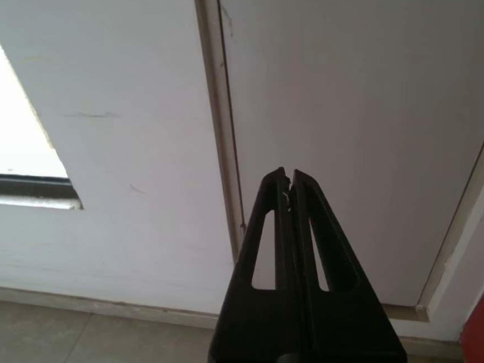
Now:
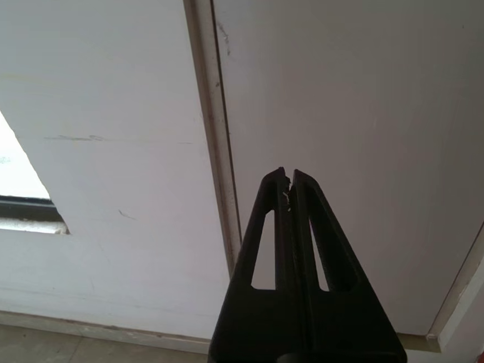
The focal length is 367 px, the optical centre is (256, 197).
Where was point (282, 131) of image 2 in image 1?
[279, 107]
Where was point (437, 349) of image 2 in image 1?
[425, 319]
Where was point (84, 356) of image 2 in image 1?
[93, 330]
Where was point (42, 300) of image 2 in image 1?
[54, 277]
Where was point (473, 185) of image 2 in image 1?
[452, 157]
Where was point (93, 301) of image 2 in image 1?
[103, 277]
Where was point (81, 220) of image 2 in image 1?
[96, 195]
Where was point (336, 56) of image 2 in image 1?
[327, 38]
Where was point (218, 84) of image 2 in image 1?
[222, 64]
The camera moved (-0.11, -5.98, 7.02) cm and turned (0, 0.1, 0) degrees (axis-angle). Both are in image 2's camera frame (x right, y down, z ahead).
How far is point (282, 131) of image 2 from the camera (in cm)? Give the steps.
Match in image 1: (279, 107)
Lens distortion: small
With the camera's turn undone = (279, 107) rotated by (0, -0.1, 0) degrees = (278, 107)
Parallax in y = 107 - 131 = -24 px
Pixels from centre = 107 - 197 = -90 px
Depth = (focal length × move down - pixels from centre × move ahead) / parallax = (367 × (-5.98) - (-90) × 7.02) / (-24) = (-2194.66 - (-631.8)) / (-24) = -1562.86 / (-24) = 65.1 cm
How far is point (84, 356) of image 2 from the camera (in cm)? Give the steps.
Match in image 1: (93, 330)
Lens distortion: small
With the camera's turn undone = (93, 330) rotated by (0, -0.1, 0) degrees = (92, 330)
Parallax in y = 330 - 356 = -26 px
Pixels from centre = 330 - 197 = 133 px
Depth = (focal length × move down - pixels from centre × move ahead) / parallax = (367 × (-5.98) - 133 × 7.02) / (-26) = (-2194.66 - 933.66) / (-26) = -3128.32 / (-26) = 120.3 cm
